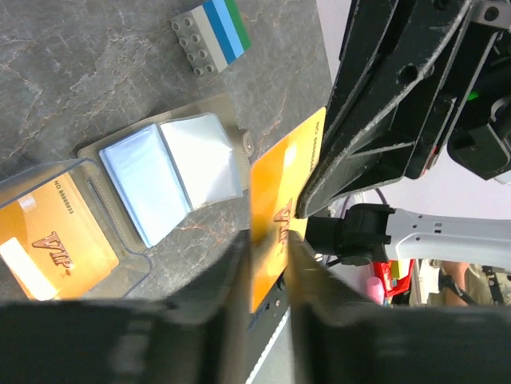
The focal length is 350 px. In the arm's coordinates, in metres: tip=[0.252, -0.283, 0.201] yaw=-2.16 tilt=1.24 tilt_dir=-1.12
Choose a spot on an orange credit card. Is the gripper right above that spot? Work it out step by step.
Orange credit card: at (42, 232)
Going straight down, the gripper lands at: (74, 229)
Error right in the image ≈ -0.021 m
Error up in the image ≈ -0.002 m
Image right, in the arm's axes = (cos(yaw), sin(yaw)) = (cos(-2.16), sin(-2.16)) = (-0.556, -0.831)
Image up, in the arm's axes = (-sin(yaw), cos(yaw)) = (0.831, -0.556)
Move = error right * image right + error up * image up = -0.021 * (-0.556, -0.831) + (-0.002) * (0.831, -0.556) = (0.010, 0.019) m
Goal = tip + move = (0.252, -0.283) + (0.010, 0.019) = (0.262, -0.264) m
Distance to move = sqrt(0.010^2 + 0.019^2) = 0.021 m
Lined up (within 0.02 m)? 0.021 >= 0.02, so no
